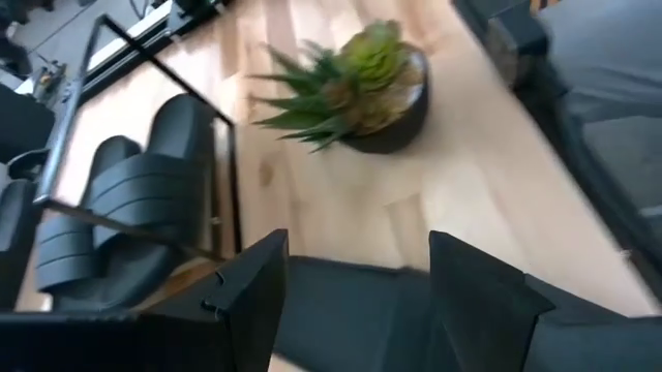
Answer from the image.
distance from fingertips to the dark sole at pixel (x=352, y=309) (millimetres)	155
